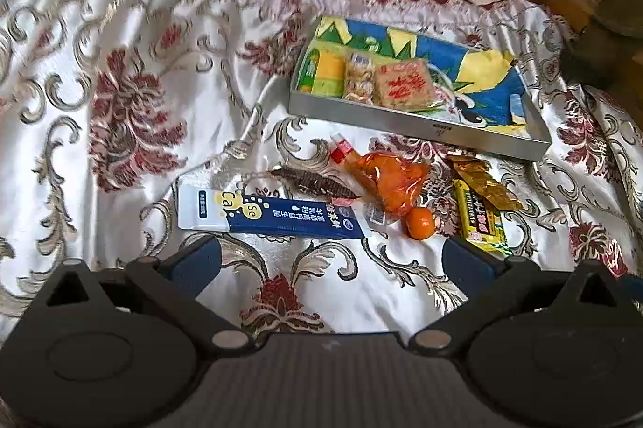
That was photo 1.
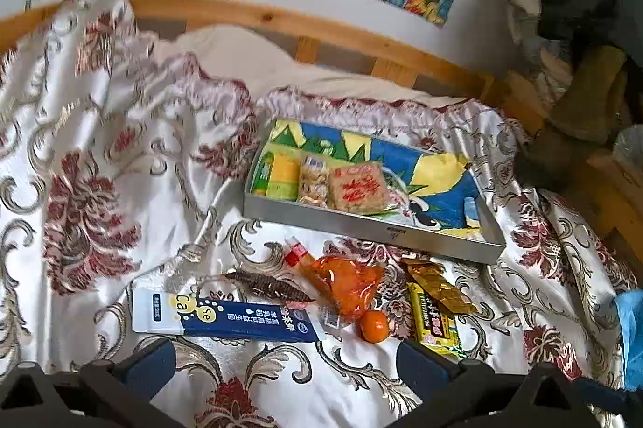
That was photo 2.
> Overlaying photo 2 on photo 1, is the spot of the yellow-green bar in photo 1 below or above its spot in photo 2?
above
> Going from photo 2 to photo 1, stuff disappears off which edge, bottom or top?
top
